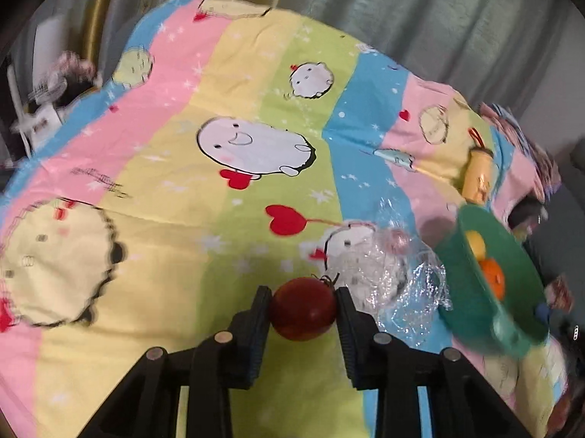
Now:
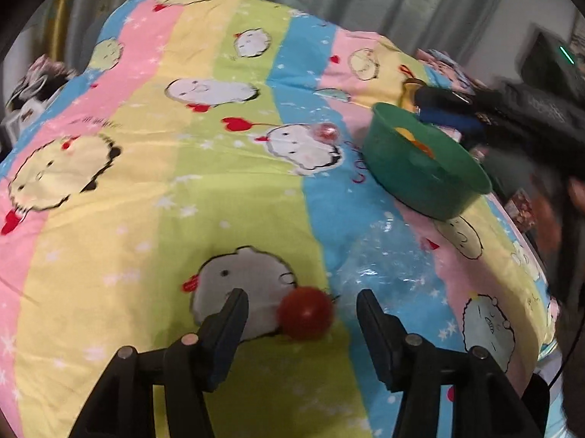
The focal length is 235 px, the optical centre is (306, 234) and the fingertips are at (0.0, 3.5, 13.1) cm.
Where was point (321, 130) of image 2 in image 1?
[392, 241]
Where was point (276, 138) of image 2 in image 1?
[336, 252]
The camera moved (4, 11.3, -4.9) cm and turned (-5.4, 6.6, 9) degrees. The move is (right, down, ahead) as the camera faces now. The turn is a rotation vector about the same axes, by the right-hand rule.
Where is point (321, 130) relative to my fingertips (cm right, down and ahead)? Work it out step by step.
Same point in image 1: (392, 241)
Lens distortion: too large to triangulate
Depth ≈ 29.4 cm
Right of the camera ≈ 2.1 cm
Down from the camera ≈ -14.0 cm
Offset = (right, down, depth) - fingertips = (2.1, -14.0, 29.4) - (0.0, 3.5, 13.1) = (2.1, -17.5, 16.3) cm
If I closed now, would that point be between the fingertips? no
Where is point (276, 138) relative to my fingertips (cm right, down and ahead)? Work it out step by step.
Same point in image 1: (336, 252)
Lens distortion: too large to triangulate
Depth ≈ 27.2 cm
Right of the camera ≈ -3.7 cm
Down from the camera ≈ -12.0 cm
Offset = (right, down, depth) - fingertips = (-3.7, -12.0, 27.2) - (0.0, 3.5, 13.1) = (-3.7, -15.5, 14.1) cm
If I closed now, would that point be between the fingertips? no
